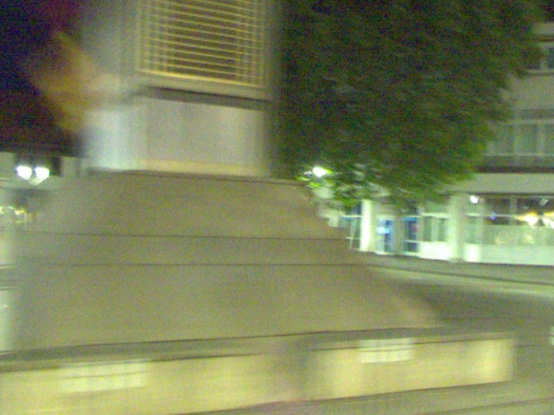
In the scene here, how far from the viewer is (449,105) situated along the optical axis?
72.5 ft

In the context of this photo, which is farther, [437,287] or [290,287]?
[437,287]

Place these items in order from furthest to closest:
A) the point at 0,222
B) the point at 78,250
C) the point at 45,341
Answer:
the point at 78,250 → the point at 45,341 → the point at 0,222

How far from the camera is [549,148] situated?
34.3 metres

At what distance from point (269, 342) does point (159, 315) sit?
1.07 metres

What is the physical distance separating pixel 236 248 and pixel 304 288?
0.78m

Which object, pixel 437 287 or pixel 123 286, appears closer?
pixel 123 286

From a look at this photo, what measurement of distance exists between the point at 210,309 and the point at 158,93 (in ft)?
8.05

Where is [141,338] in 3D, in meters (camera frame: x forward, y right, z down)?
(5.51, -1.10, 1.02)

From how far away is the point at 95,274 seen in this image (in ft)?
19.4

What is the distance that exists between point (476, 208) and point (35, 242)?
31.6 m

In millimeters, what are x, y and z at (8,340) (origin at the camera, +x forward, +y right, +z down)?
(4609, -1866, 887)

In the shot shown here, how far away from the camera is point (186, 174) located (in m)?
7.14

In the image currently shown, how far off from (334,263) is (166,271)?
6.28 ft

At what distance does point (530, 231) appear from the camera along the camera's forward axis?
3522cm

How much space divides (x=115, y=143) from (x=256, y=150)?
1608 millimetres

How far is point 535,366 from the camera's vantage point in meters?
7.73

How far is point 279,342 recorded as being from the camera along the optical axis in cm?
635

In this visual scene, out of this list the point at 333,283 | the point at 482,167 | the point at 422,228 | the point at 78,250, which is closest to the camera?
the point at 78,250

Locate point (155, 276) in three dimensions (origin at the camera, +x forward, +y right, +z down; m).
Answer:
(6.13, -1.10, 0.60)

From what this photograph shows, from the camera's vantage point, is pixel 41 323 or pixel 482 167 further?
pixel 482 167

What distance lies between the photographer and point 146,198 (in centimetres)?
661

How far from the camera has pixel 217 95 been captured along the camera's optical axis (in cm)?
776
